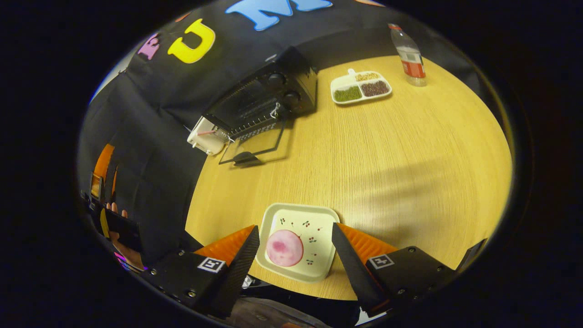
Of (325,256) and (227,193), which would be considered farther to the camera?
(227,193)

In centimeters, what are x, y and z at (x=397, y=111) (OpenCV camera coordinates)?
(22.0, -13.4, 22.5)

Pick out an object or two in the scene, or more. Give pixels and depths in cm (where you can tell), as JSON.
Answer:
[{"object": "oven", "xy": [264, 102]}, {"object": "cream plate", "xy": [314, 218], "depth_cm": 23.6}]

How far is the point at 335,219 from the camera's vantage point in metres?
0.214

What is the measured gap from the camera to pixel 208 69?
460 mm

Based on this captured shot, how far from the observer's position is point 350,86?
32.5 cm

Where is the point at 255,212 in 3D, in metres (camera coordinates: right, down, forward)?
(-0.088, 0.119, 0.320)

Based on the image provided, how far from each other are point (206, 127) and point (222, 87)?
308mm

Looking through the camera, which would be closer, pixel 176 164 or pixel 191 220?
pixel 191 220

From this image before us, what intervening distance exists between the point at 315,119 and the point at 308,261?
0.361 m

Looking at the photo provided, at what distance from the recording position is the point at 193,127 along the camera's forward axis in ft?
2.488

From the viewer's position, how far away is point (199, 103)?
24.80 inches

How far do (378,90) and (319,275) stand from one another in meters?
0.453

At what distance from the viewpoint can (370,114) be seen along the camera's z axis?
263 millimetres

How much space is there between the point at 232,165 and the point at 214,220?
22.9 cm

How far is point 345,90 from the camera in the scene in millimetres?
328

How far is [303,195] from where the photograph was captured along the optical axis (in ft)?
0.903

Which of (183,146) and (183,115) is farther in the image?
(183,146)
